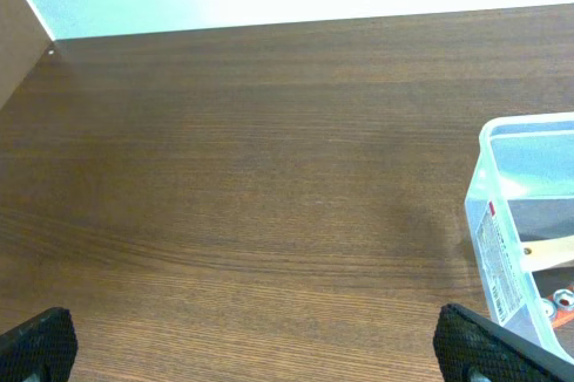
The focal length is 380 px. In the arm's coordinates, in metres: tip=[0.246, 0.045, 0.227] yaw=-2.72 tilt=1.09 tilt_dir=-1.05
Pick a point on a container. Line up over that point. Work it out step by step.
Container: at (551, 190)
Where the gripper would land: below the image
Gap right in the image ≈ 0.232 m
Gap up in the image ≈ 0.181 m
Image right, in the arm's axes = (cos(yaw), sin(yaw)) = (cos(-2.72), sin(-2.72)) = (-0.912, -0.409)
Image up, in the arm's axes = (-sin(yaw), cos(yaw)) = (0.409, -0.912)
Move = gap right × image right + gap up × image up = 0.232 × (-0.912, -0.409) + 0.181 × (0.409, -0.912) = (-0.138, -0.260) m
Goal = tip + move = (0.246, 0.045) + (-0.138, -0.260) = (0.108, -0.215) m
Distance to move = √((-0.138)² + (-0.260)²) = 0.294 m
Lined up to begin with (within 0.02 m)? 0.294 ≥ 0.02, so no
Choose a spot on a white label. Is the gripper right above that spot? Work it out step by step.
White label: at (500, 277)
Where the gripper would land: below the image
Gap right in the image ≈ 0.142 m
Gap up in the image ≈ 0.083 m
Image right, in the arm's axes = (cos(yaw), sin(yaw)) = (cos(-2.72), sin(-2.72)) = (-0.912, -0.409)
Image up, in the arm's axes = (-sin(yaw), cos(yaw)) = (0.409, -0.912)
Move = gap right × image right + gap up × image up = 0.142 × (-0.912, -0.409) + 0.083 × (0.409, -0.912) = (-0.096, -0.134) m
Goal = tip + move = (0.246, 0.045) + (-0.096, -0.134) = (0.150, -0.089) m
Distance to move = √((-0.096)² + (-0.134)²) = 0.165 m
Lined up (within 0.02 m)? 0.165 ≥ 0.02, so no
